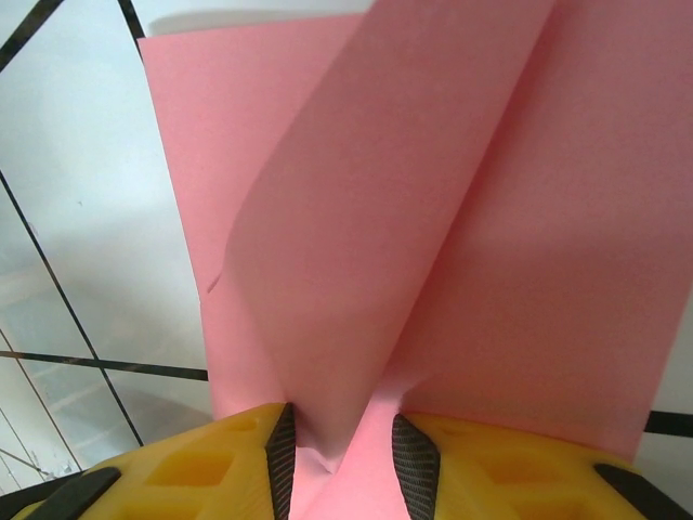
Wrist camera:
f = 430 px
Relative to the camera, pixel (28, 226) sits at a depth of 141 mm.
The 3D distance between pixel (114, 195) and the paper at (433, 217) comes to 84 mm.
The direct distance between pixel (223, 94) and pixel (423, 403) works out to 65 mm.
